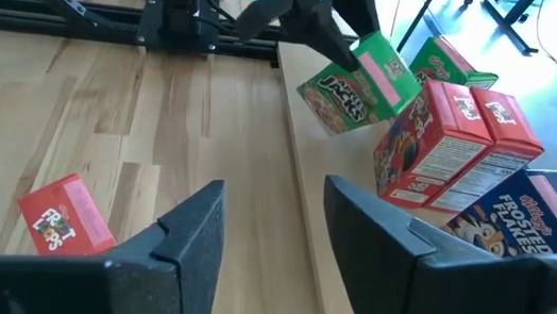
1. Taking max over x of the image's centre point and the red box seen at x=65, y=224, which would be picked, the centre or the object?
the centre
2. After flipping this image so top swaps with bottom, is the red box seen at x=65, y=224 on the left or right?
left
